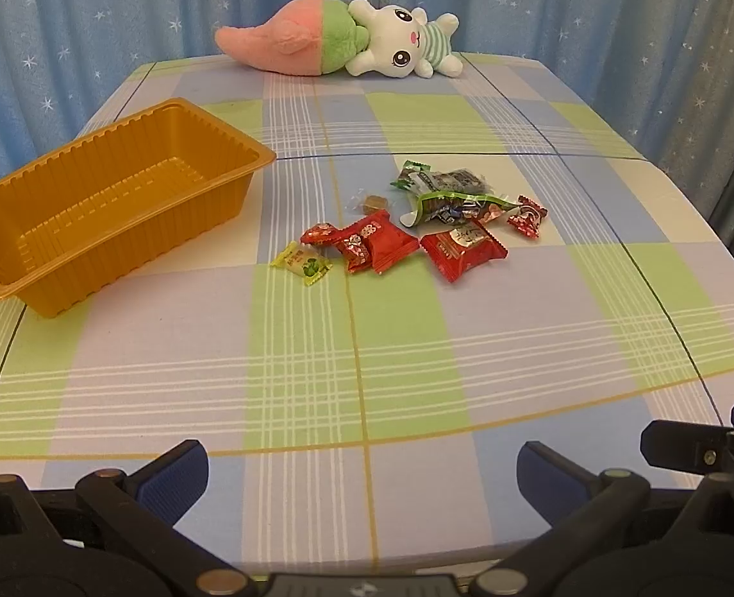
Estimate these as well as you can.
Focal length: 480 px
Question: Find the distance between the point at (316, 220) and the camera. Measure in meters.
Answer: 0.451 meters

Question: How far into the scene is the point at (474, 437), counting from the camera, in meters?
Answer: 0.302 meters

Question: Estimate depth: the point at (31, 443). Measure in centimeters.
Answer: 27.4 centimeters

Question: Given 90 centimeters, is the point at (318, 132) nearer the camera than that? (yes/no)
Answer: yes

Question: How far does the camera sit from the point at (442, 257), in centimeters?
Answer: 39.9 centimeters

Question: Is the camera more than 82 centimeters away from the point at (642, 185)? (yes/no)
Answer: no

